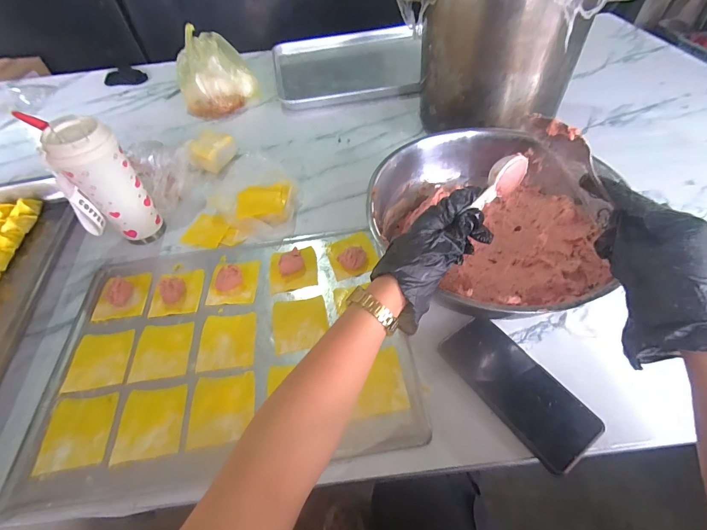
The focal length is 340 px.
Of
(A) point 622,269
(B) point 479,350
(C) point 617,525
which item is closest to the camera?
(A) point 622,269

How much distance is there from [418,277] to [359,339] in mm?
76

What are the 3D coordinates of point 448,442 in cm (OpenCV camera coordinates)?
(9.9, 18.6, 36.0)

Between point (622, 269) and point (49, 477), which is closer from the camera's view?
point (622, 269)

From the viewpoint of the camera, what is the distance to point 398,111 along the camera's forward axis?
2.680 ft

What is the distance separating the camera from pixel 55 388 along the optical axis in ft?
1.421

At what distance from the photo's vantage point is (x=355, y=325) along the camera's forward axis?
0.975 feet

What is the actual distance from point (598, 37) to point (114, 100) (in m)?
1.402

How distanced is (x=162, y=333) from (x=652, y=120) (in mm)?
1002

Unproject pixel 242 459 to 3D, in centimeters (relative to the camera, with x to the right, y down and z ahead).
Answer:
(-8.3, 14.5, 25.6)

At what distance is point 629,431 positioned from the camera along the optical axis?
350 millimetres

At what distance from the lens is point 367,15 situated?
1.824m

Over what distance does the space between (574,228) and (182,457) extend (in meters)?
0.531

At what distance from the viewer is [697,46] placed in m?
1.783

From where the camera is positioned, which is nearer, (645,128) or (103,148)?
(103,148)

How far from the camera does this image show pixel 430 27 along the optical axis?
59.7 centimetres

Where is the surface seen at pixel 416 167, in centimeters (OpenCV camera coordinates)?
(9.9, -15.1, 53.4)

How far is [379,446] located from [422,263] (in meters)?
0.201

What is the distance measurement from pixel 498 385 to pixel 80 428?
489mm

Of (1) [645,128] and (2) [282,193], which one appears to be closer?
(2) [282,193]

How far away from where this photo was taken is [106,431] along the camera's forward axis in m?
0.396

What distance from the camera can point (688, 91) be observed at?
2.518 feet

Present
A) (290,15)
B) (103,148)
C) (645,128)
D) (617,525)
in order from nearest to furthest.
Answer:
1. (103,148)
2. (645,128)
3. (617,525)
4. (290,15)
